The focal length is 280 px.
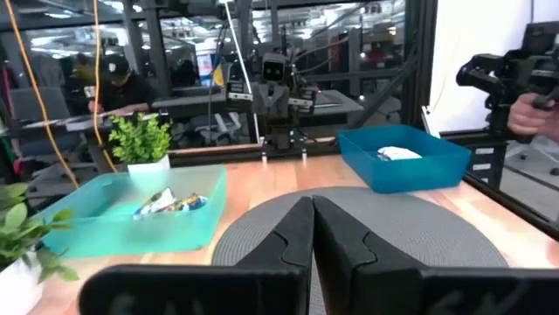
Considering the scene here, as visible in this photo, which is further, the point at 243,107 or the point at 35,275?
the point at 243,107

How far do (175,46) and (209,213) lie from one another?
3.183 ft

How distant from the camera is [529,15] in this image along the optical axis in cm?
68.0

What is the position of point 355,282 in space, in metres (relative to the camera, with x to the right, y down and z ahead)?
(0.015, 0.025, 0.059)

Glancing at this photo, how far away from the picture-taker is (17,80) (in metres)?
3.400

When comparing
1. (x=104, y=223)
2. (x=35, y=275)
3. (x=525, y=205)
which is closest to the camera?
(x=35, y=275)

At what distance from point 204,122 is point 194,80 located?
318 mm

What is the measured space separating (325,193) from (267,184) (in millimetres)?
137

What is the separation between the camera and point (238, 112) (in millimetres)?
603

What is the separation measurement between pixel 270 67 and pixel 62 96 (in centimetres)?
375.4

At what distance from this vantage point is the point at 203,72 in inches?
53.90

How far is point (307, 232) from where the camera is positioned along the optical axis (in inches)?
2.92

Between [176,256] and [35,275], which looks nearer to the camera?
[35,275]

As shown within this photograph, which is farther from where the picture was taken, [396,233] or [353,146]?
[353,146]

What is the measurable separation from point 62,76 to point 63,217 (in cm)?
397.9

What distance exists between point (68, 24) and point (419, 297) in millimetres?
4302

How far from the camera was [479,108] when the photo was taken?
0.768m

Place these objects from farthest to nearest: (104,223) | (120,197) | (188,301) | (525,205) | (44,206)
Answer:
1. (44,206)
2. (120,197)
3. (525,205)
4. (104,223)
5. (188,301)

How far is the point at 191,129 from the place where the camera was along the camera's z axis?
1.124 meters

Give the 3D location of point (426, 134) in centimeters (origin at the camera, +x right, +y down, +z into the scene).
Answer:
(33.6, -6.0, 65.4)

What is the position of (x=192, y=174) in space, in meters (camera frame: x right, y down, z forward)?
(-0.179, 0.028, 0.566)

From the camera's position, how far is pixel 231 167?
0.743m

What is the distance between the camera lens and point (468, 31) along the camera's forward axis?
688 millimetres
